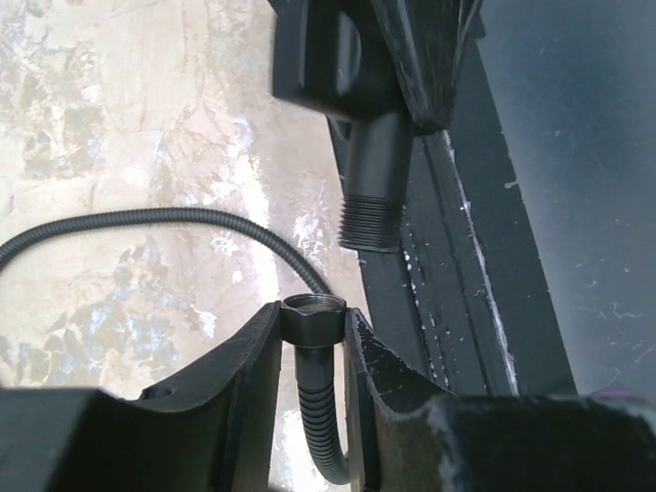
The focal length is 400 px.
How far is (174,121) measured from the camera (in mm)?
382

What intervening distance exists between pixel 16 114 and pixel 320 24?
440 millimetres

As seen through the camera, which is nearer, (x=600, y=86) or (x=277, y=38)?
(x=277, y=38)

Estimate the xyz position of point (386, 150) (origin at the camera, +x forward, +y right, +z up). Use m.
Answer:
(0.114, 0.015, 0.028)

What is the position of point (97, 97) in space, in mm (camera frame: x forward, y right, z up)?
(391, -234, 150)

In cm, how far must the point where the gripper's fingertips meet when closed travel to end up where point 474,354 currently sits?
22.8

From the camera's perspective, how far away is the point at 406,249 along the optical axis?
0.35m

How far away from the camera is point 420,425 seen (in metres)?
0.04

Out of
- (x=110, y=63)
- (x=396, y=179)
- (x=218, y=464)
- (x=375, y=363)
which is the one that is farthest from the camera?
(x=110, y=63)

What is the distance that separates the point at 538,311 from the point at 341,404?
180 millimetres

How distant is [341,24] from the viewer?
9.6 centimetres

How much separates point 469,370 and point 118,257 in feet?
1.06

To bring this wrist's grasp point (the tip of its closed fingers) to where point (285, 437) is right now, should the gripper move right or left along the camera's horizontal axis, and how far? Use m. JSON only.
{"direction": "left", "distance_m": 0.033}

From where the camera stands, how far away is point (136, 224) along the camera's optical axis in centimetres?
36.7

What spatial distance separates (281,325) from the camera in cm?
13.4

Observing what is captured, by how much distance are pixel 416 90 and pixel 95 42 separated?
0.43 metres

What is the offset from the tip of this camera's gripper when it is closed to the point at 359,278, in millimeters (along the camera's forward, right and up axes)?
(201, 30, -1)

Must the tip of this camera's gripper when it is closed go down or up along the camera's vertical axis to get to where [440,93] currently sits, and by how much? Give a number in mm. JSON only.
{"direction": "up", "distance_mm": 66}

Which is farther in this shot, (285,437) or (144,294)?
(144,294)

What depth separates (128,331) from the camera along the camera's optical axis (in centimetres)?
35.1

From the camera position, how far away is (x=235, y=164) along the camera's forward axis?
372 mm

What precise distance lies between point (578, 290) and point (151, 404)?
0.35m

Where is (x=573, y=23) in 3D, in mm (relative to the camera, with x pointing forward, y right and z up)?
(368, 223, 211)

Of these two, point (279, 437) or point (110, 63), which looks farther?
point (110, 63)

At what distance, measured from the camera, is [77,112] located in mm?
389

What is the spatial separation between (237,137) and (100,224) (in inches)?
5.86

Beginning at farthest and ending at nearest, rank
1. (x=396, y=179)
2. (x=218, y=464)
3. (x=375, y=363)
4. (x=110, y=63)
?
(x=110, y=63) > (x=396, y=179) > (x=375, y=363) > (x=218, y=464)
